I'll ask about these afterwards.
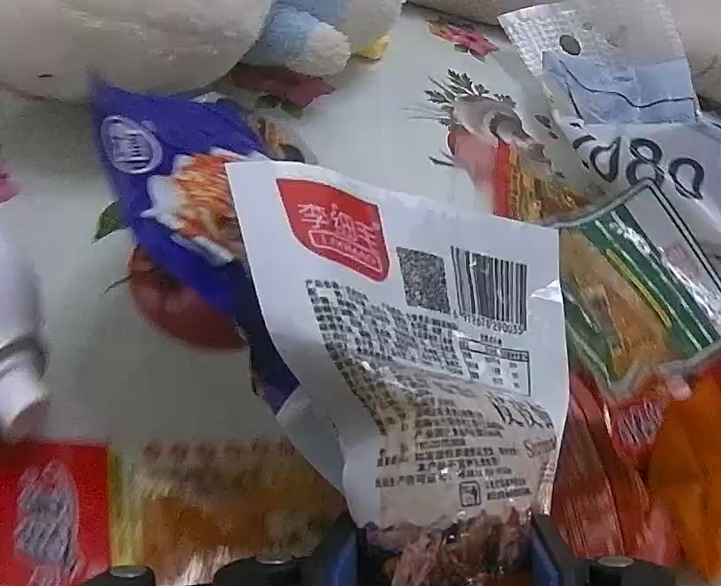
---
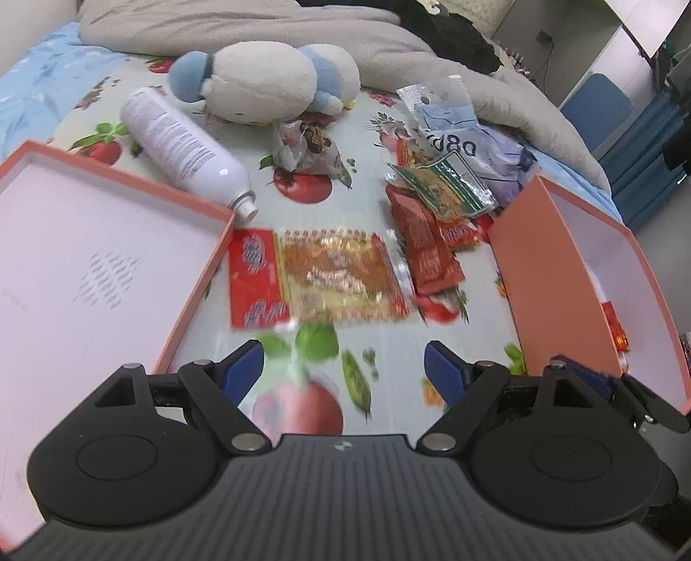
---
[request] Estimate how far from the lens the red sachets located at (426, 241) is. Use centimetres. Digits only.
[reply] 33.2
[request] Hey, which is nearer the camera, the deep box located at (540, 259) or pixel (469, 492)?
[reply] pixel (469, 492)
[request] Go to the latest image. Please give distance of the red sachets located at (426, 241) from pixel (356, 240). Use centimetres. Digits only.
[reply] 7.4
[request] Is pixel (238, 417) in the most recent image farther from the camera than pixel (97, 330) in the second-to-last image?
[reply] Nope.
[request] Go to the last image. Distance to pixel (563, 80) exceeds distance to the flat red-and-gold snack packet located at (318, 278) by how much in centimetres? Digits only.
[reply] 108.2
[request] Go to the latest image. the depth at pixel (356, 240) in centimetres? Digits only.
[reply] 33.2
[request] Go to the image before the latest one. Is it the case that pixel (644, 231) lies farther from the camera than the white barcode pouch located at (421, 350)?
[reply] Yep.
